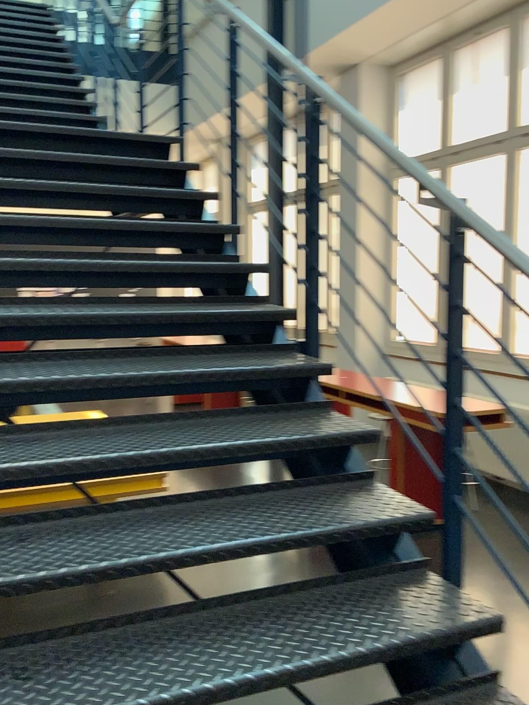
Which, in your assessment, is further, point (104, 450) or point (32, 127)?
point (32, 127)

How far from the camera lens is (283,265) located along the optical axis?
299 centimetres

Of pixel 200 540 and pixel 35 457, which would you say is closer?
pixel 200 540

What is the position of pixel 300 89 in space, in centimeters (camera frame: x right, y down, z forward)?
(15, -106, 295)

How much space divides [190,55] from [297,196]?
1651 millimetres

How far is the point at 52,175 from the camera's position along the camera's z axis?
3.60 meters

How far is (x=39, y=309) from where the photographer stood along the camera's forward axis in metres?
2.53

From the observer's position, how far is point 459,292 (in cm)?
197

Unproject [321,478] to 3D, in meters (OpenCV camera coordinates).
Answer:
(0.17, 0.39, 2.24)

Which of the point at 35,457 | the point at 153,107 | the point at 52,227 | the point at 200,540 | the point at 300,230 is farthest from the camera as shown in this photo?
the point at 153,107

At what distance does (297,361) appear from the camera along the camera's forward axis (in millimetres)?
2467

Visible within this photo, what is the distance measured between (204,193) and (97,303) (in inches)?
56.5

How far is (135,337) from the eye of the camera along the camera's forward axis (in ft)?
8.12

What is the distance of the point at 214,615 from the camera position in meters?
1.77

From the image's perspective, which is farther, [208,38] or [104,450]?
[208,38]

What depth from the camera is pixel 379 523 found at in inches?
77.4

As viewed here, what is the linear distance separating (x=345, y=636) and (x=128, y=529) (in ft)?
1.86

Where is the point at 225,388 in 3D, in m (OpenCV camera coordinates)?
(-0.13, 0.12, 2.36)

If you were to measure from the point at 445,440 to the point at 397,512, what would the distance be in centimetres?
24

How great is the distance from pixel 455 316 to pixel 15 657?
4.37 feet

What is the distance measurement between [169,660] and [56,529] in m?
0.43

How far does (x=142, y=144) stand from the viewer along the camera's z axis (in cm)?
410

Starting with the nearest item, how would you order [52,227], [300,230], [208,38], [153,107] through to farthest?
[300,230]
[52,227]
[208,38]
[153,107]
